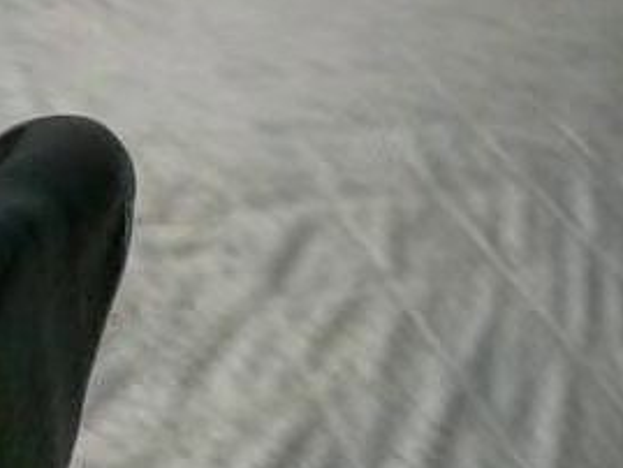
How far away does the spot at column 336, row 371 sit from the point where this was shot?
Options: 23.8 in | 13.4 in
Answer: 23.8 in
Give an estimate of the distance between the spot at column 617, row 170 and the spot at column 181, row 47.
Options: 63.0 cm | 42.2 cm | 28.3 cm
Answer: 42.2 cm
